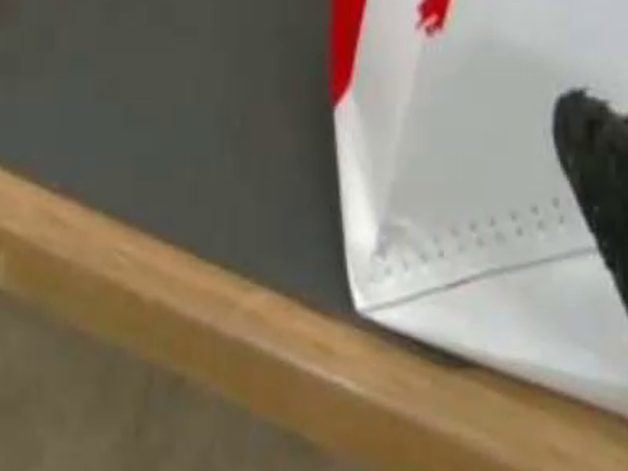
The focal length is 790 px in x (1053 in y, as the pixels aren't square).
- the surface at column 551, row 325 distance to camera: 209 mm
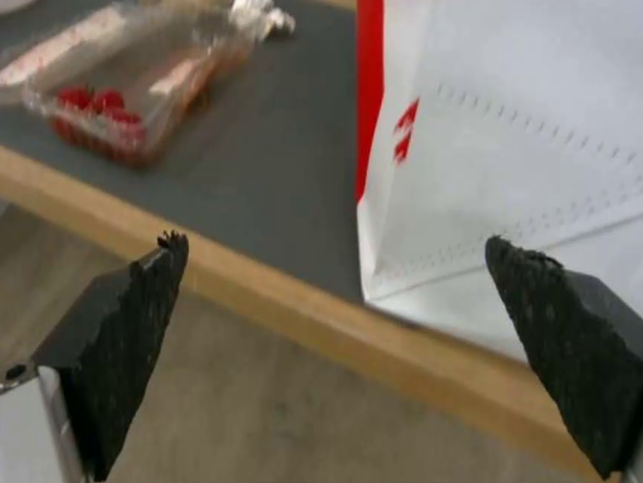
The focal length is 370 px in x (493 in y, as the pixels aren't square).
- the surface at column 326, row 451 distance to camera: 932 mm
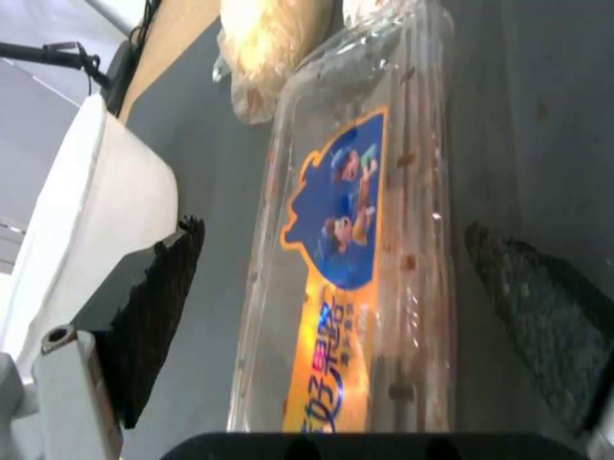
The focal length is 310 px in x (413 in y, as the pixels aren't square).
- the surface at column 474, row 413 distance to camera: 118 mm
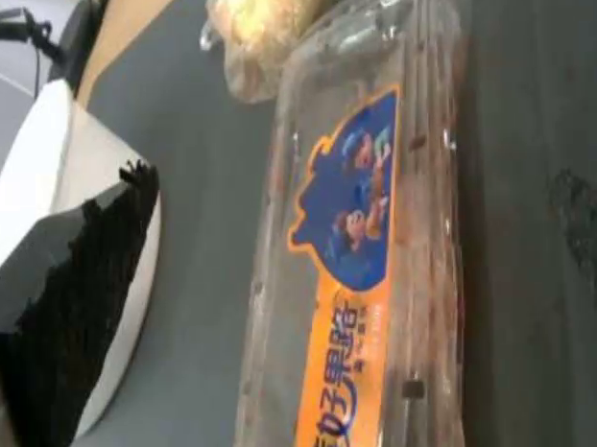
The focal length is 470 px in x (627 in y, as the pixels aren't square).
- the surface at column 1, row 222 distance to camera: 449 mm
